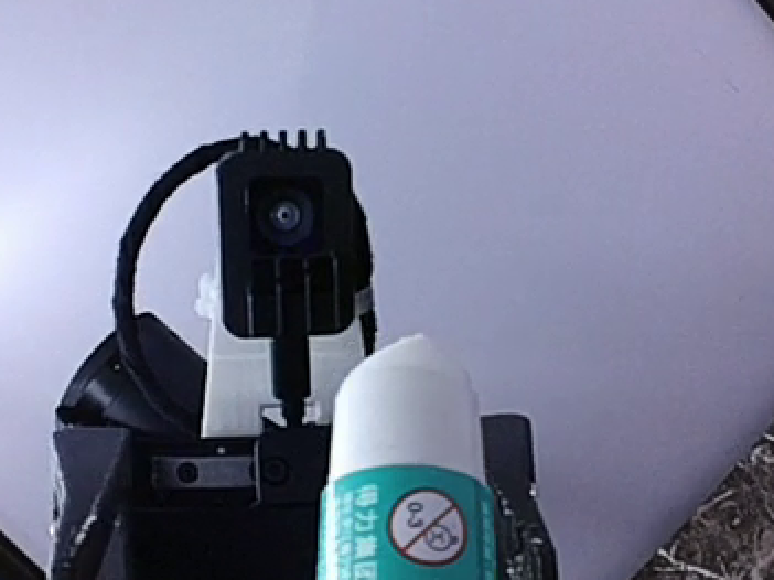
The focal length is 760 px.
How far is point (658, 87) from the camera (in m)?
0.74
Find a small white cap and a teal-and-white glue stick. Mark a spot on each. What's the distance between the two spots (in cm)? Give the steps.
Small white cap: at (406, 404), depth ≈ 9.8 cm
Teal-and-white glue stick: at (406, 570), depth ≈ 8.1 cm
Offset in the image plane ≈ 1.6 cm
Depth offset = 9.8 − 8.1 = 1.7 cm
Distance = √(offset in the image plane² + depth offset²) = √(1.6² + 1.7²) = 2.3 cm
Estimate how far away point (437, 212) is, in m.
0.72
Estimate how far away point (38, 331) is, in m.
0.67
